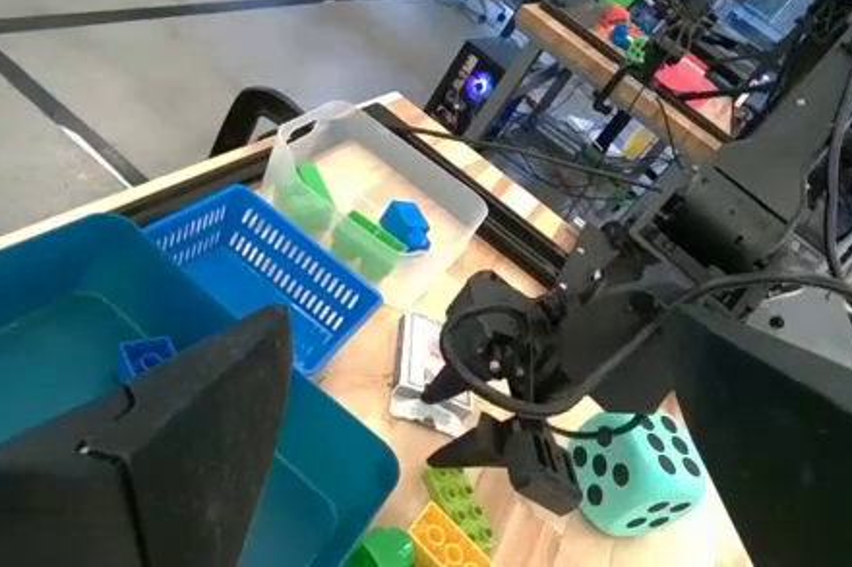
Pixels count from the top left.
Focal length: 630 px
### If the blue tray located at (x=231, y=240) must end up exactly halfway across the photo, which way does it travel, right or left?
Right.

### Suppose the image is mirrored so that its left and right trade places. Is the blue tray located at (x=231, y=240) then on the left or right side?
Right.

